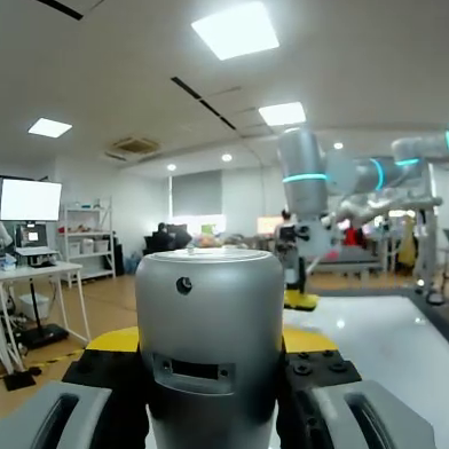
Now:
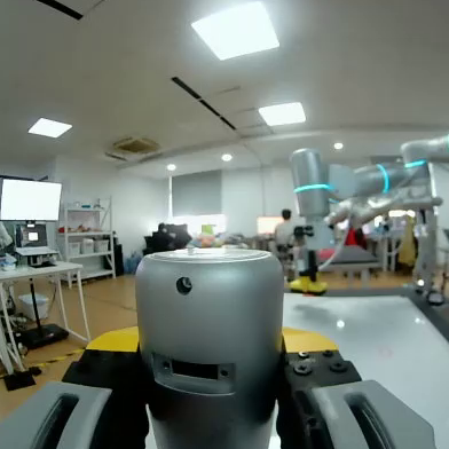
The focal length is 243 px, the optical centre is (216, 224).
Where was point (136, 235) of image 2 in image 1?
[136, 235]
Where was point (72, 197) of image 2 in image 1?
[72, 197]
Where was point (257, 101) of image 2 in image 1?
[257, 101]
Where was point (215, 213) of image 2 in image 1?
[215, 213]
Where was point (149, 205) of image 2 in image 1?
[149, 205]
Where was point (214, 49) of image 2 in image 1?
[214, 49]
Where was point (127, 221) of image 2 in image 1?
[127, 221]
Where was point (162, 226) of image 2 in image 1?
[161, 226]
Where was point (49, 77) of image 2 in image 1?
[49, 77]
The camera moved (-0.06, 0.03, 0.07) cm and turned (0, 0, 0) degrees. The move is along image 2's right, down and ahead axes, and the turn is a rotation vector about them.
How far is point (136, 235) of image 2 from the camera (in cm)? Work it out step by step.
Same point in image 1: (136, 235)
Lens distortion: small
Corrected for the turn = (136, 235) rotated by (0, 0, 0) degrees = (136, 235)
Disparity in x = 136 − 136 = 0 px, too small to triangulate
Estimated depth ≈ 577.2 cm
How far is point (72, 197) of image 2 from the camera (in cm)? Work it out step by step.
Same point in image 1: (72, 197)
Lens distortion: too large to triangulate
Estimated depth ≈ 436.4 cm
